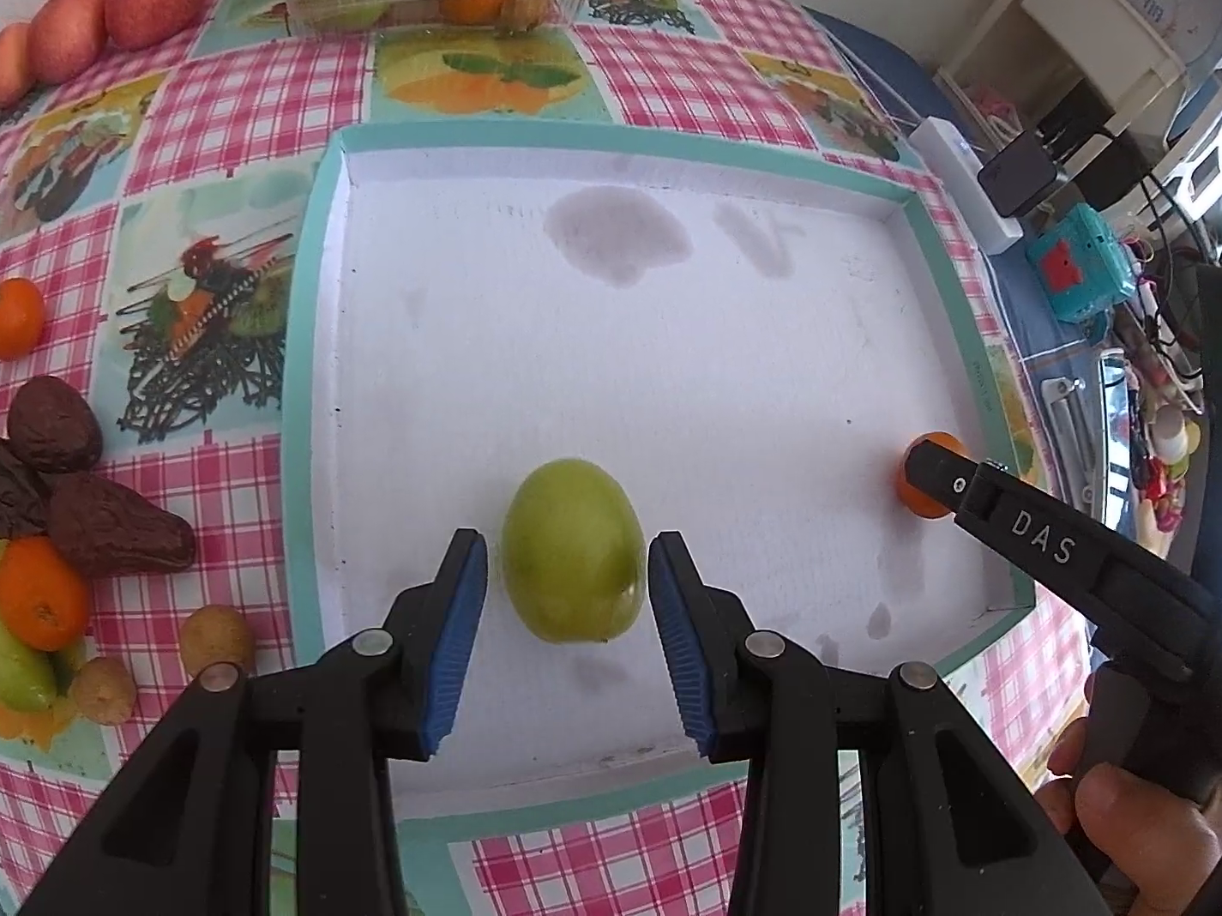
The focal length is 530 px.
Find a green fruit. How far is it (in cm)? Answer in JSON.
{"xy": [569, 538], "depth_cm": 10.9}
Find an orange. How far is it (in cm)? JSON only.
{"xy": [912, 499], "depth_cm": 17.5}
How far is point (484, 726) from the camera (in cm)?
13.4
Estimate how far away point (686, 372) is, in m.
0.18
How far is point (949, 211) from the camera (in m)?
0.27
